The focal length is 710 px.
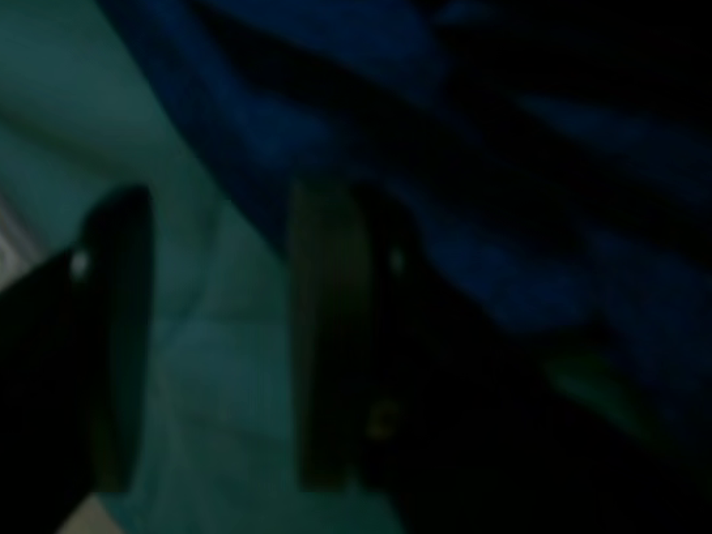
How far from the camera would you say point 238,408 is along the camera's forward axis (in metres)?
0.241

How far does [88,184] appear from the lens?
27.7 centimetres

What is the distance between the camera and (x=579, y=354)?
0.146 meters

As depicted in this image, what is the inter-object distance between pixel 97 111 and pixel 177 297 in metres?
0.076

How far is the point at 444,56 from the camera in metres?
0.138

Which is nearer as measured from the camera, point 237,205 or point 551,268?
point 551,268

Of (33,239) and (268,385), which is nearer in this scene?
(268,385)

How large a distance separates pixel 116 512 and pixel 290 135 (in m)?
0.244

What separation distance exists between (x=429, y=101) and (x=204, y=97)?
0.081 meters

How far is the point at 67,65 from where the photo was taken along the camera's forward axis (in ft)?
0.851

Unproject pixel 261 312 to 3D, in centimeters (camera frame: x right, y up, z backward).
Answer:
(-3.0, -1.4, -21.8)

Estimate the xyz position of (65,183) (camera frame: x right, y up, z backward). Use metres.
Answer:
(-0.124, 0.036, -0.289)

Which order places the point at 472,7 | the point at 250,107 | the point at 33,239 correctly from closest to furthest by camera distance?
1. the point at 472,7
2. the point at 250,107
3. the point at 33,239

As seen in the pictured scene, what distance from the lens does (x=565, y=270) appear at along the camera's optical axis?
0.142 meters

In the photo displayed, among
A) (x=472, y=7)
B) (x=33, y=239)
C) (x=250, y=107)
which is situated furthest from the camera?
(x=33, y=239)

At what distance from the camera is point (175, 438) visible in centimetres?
27.8

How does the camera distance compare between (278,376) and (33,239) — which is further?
(33,239)

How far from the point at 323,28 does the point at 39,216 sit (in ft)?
0.697

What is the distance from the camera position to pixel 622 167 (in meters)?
0.116

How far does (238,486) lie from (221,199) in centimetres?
10.8

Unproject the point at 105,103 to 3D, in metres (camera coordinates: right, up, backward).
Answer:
(-0.091, 0.059, -0.248)

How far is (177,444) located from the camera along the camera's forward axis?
277 mm

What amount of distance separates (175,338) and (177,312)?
12 mm
